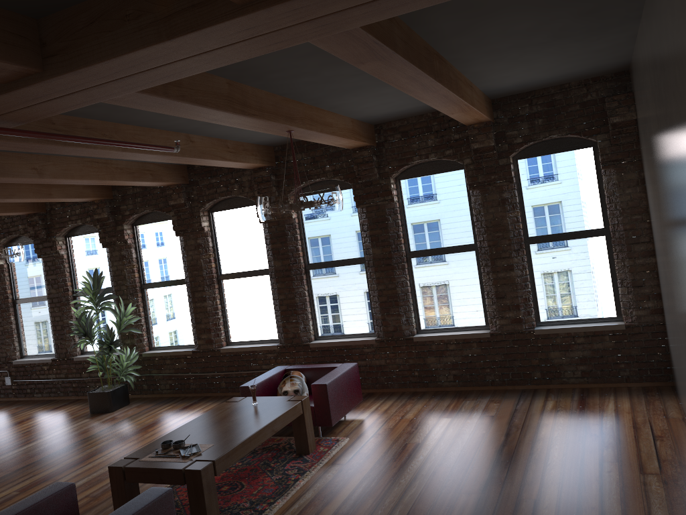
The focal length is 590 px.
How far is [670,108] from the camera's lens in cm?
358

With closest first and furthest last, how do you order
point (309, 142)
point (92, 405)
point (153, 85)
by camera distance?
point (153, 85), point (309, 142), point (92, 405)

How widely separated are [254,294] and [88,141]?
4.55 meters

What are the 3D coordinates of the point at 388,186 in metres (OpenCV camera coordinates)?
(0.57, -0.55, 7.43)

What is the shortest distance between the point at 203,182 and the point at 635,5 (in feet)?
19.8

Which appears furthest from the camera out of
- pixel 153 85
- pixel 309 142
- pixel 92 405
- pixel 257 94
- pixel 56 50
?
pixel 92 405

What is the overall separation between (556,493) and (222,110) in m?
3.74

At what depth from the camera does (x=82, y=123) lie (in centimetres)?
507

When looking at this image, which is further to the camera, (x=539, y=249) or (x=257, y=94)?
(x=539, y=249)

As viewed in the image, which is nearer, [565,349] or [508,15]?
[508,15]

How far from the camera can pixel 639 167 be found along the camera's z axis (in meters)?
6.34

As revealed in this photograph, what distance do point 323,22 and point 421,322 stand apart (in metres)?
5.40

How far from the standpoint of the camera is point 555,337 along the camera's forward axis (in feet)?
22.2

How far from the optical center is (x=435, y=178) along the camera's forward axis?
24.4 feet

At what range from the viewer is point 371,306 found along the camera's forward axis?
783 centimetres

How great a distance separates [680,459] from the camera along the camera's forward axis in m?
4.61

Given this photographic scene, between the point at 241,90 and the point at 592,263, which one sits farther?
the point at 592,263

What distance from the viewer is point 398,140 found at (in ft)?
24.1

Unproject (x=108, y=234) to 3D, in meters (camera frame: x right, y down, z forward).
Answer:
(-3.67, 0.07, 9.30)

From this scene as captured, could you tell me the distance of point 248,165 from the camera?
7636 millimetres

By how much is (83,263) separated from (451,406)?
21.5ft

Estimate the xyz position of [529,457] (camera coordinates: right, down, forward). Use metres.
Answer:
(1.58, 1.92, 5.02)

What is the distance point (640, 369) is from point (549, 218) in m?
1.91
